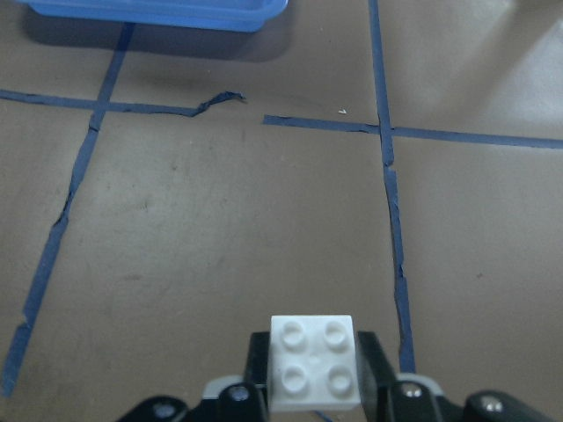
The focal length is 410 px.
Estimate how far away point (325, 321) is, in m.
0.16
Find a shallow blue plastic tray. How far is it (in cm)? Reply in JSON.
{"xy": [230, 15], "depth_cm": 35.7}
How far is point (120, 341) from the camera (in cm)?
25.2
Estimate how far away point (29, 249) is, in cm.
27.6
